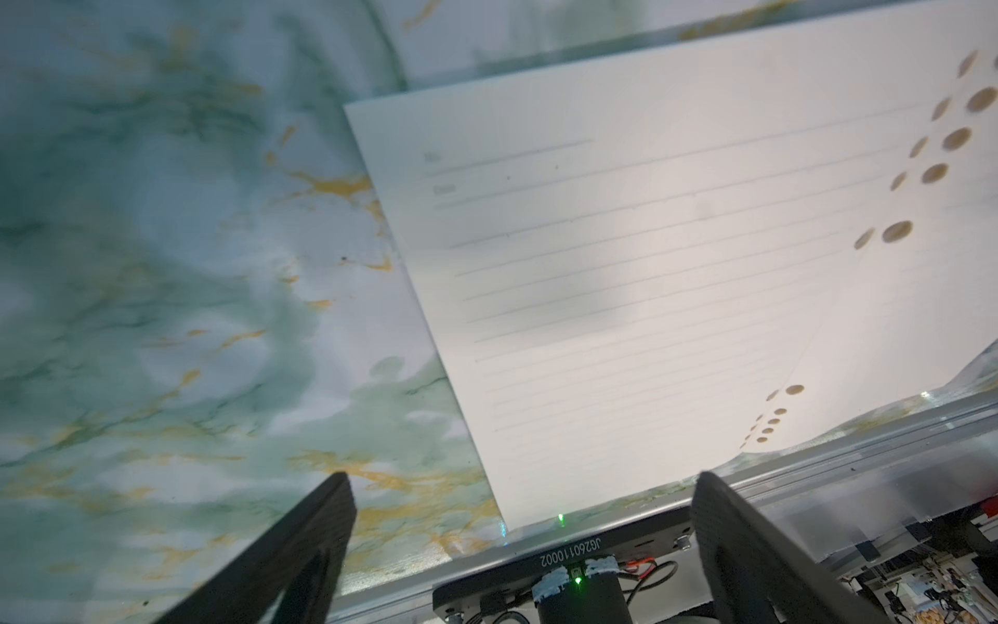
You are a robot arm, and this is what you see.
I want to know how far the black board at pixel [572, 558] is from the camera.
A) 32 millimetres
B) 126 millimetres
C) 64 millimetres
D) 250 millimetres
D

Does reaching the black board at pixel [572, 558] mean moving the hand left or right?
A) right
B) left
A

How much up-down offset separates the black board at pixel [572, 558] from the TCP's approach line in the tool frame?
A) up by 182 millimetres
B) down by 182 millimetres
B

